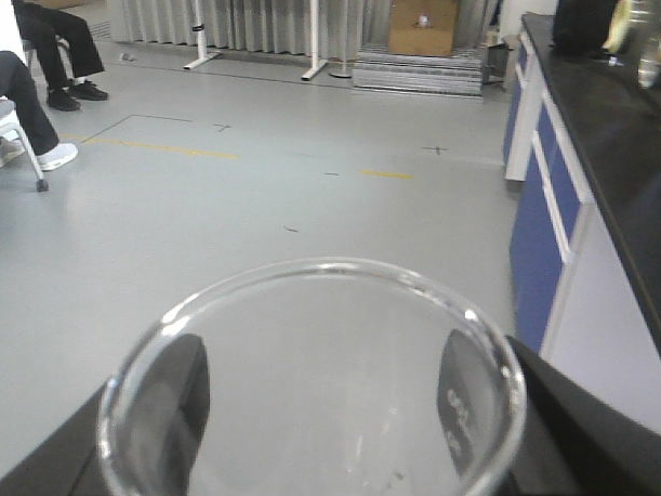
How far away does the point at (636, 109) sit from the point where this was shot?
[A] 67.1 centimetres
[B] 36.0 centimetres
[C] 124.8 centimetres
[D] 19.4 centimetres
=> [C]
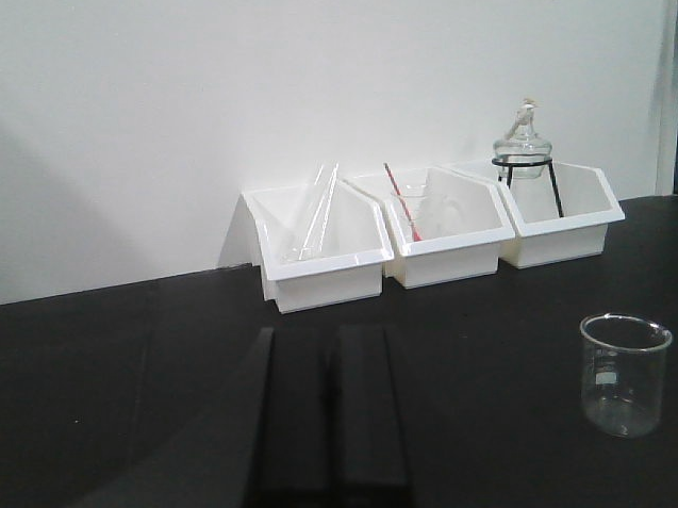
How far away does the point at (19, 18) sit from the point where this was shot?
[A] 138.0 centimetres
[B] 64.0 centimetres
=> [B]
